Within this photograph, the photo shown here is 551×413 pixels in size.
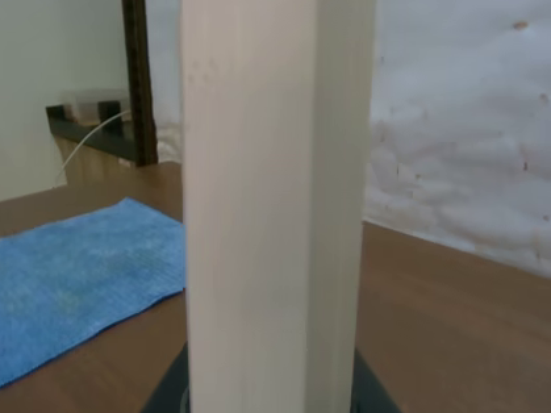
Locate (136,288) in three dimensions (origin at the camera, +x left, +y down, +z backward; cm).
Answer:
(14.7, 8.7, -45.0)

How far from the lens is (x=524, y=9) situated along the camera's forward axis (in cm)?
41.8

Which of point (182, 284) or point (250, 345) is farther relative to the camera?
point (182, 284)

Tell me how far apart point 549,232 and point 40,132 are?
5.144ft

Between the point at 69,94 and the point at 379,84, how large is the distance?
4.455 feet

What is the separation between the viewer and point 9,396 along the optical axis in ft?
1.041

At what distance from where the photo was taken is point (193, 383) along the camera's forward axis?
0.059 metres

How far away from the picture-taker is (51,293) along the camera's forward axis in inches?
17.45

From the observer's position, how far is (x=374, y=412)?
0.063 metres

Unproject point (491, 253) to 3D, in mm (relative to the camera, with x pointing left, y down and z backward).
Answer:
(-244, 53, -492)

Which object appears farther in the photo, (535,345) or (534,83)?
(534,83)

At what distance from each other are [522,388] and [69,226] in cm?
57.0

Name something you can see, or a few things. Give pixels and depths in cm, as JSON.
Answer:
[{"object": "blue cloth", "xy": [44, 295], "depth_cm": 44.1}]

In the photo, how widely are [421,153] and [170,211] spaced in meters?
0.370

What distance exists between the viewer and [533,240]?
45.6cm

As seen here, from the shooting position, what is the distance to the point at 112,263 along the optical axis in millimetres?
504

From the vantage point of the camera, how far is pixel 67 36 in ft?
4.926

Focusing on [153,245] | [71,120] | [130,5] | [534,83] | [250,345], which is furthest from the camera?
[71,120]
